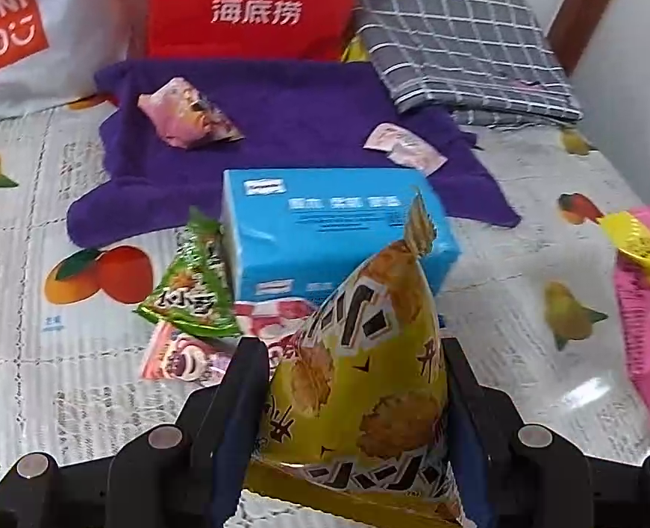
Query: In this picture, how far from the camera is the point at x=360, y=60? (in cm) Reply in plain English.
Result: From the lens, the point at x=360, y=60 is about 50.6 centimetres away.
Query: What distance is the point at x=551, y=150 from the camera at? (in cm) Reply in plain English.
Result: The camera sees the point at x=551, y=150 at a depth of 53.8 centimetres.
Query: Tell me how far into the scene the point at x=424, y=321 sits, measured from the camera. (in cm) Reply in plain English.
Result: Along the camera's viewing axis, the point at x=424, y=321 is 8.1 centimetres out.
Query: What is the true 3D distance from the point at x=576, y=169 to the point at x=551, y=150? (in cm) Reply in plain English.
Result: In the real scene, the point at x=576, y=169 and the point at x=551, y=150 are separated by 4.3 centimetres, point to point.
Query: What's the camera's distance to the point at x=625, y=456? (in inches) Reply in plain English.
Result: From the viewpoint of this photo, the point at x=625, y=456 is 11.1 inches away.
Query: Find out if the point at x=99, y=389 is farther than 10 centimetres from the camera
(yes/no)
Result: yes
